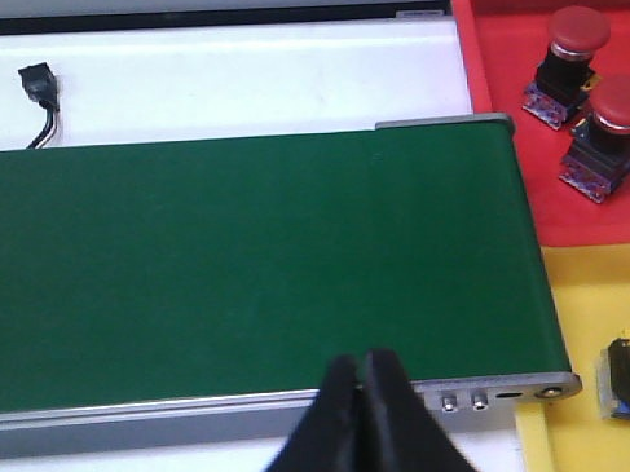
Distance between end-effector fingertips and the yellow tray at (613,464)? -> approx 25.9 cm
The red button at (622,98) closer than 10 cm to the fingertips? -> no
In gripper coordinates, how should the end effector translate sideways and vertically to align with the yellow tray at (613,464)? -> right 12.5 cm, down 15.5 cm
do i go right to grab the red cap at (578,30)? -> yes
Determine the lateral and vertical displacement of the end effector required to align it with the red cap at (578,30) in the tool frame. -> right 12.8 cm, up 4.8 cm
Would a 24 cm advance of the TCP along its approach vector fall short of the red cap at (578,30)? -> yes
